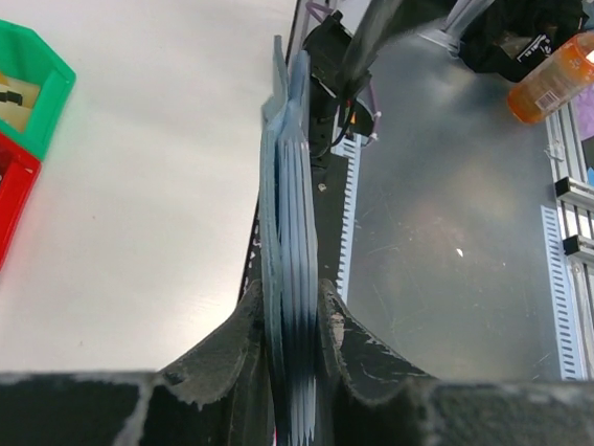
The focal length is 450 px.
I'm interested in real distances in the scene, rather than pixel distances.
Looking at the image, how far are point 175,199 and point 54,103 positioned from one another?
0.16 m

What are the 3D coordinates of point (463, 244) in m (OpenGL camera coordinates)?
(0.243, -0.031, -0.657)

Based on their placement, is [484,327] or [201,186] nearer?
[201,186]

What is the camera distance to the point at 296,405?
0.11 metres

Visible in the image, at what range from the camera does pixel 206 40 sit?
64.4 centimetres

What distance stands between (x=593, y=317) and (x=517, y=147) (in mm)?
307

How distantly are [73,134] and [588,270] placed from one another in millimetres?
781

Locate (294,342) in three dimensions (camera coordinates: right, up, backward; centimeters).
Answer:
(-0.1, -2.8, -10.4)

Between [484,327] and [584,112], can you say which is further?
[584,112]

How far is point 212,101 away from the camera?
605mm

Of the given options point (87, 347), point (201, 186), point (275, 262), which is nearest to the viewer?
point (275, 262)

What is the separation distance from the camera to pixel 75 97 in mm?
536

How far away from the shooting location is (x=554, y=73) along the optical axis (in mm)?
739

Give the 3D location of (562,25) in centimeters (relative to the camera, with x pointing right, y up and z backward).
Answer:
(47.3, 35.2, -80.4)

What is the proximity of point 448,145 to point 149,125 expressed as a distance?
1.512 ft

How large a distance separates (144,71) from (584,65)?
0.66 meters

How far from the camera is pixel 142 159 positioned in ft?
1.76

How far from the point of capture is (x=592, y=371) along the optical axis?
647 millimetres

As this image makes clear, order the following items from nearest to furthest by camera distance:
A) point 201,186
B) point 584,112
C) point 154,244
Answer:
point 154,244
point 201,186
point 584,112

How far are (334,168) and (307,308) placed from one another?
1.748 feet

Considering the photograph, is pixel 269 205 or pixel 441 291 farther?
pixel 441 291

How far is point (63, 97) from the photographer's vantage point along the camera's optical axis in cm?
50.2

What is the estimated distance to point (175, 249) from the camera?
0.51m
